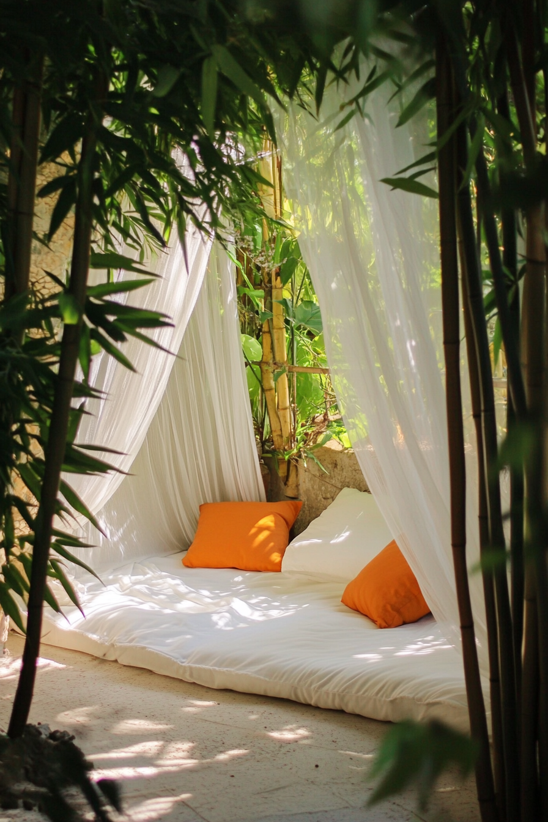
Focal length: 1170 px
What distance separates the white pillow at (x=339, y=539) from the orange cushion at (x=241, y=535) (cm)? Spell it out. forty-eight centimetres
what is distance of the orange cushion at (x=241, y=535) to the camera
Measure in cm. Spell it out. four hundred forty-eight centimetres
